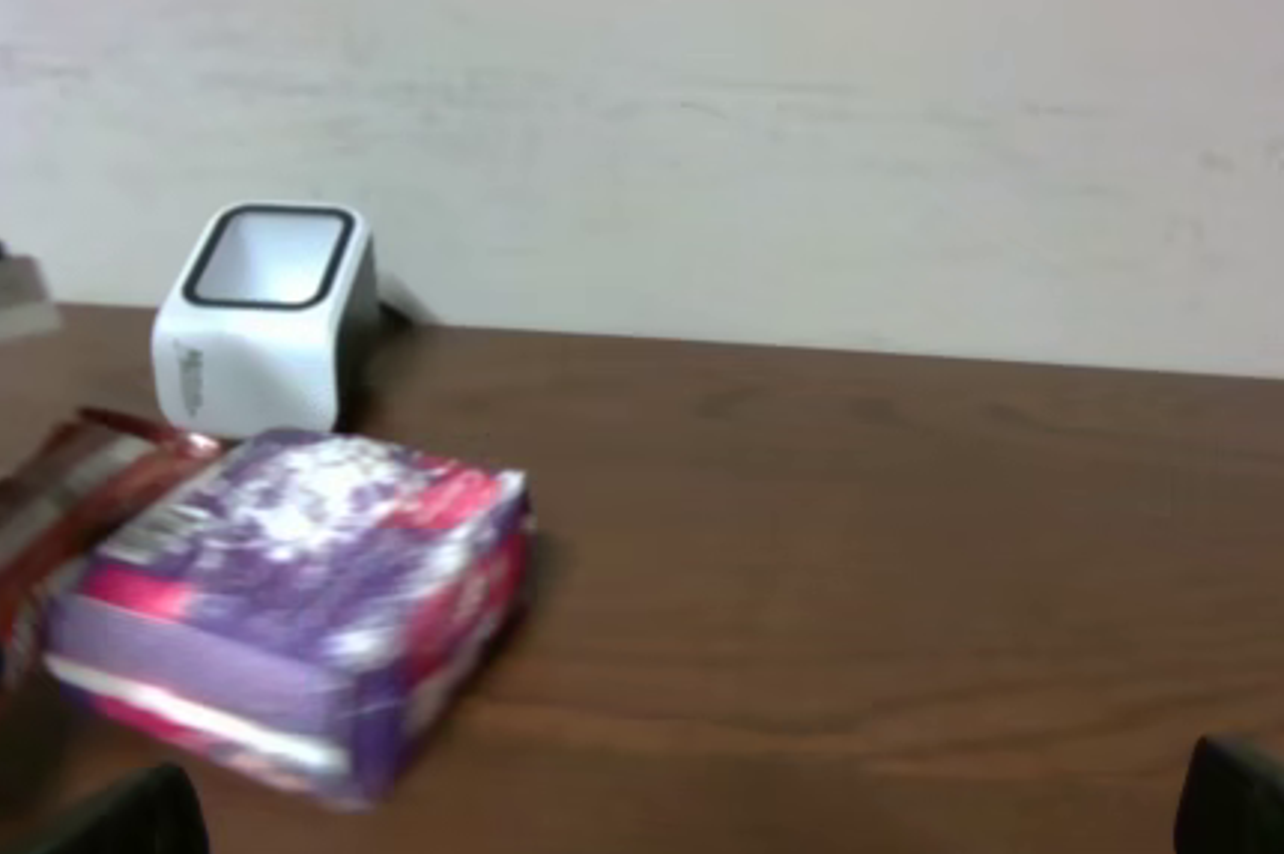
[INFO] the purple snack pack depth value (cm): 28.0
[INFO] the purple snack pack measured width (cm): 12.0
